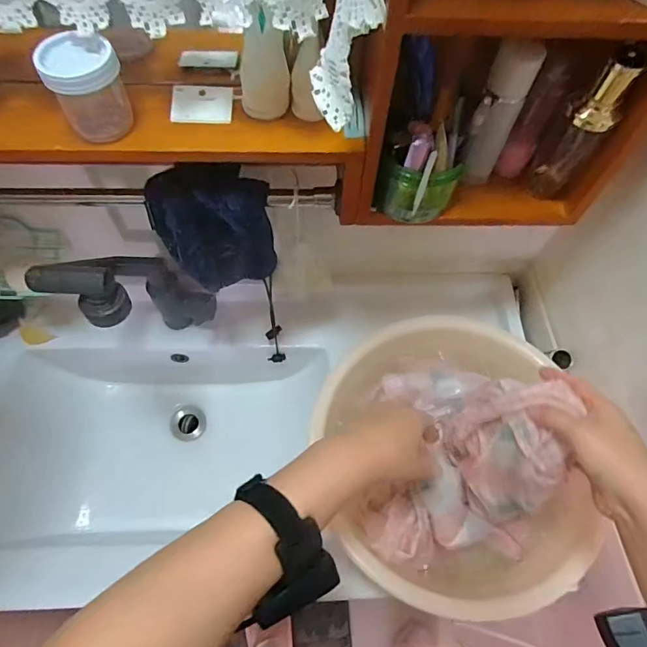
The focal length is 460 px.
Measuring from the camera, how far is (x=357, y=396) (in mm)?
617

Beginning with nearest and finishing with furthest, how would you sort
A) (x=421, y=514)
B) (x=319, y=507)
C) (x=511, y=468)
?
1. (x=319, y=507)
2. (x=511, y=468)
3. (x=421, y=514)

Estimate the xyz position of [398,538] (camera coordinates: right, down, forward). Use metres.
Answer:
(0.084, 0.243, 0.517)

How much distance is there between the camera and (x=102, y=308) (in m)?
0.461

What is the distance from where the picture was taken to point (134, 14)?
0.342 metres

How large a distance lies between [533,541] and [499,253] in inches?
17.87

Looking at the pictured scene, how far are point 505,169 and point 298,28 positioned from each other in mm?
295

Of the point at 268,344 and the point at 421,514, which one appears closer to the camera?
the point at 421,514

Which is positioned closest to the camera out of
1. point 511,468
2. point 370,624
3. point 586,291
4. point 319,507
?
point 319,507

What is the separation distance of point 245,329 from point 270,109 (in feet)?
1.271

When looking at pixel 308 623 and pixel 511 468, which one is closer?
pixel 511 468

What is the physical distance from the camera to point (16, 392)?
69.4 centimetres

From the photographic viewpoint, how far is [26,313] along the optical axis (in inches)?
28.48

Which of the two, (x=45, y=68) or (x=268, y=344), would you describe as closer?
(x=45, y=68)

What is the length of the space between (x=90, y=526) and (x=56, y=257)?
1.370 ft

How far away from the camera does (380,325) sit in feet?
2.621

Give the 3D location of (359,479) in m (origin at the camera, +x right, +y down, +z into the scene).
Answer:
(0.027, 0.120, 0.350)

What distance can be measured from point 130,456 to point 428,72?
28.71 inches

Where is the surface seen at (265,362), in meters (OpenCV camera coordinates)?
(-0.097, 0.065, 0.761)

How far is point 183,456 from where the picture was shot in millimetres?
831

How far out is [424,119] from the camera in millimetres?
437

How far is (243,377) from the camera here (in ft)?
2.565

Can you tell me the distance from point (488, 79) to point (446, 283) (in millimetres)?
431
